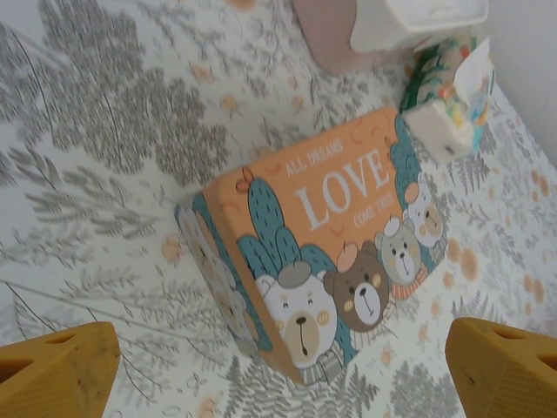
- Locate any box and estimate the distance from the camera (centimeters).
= (322, 245), 20.1 centimetres
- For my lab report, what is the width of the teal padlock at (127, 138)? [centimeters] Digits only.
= not visible
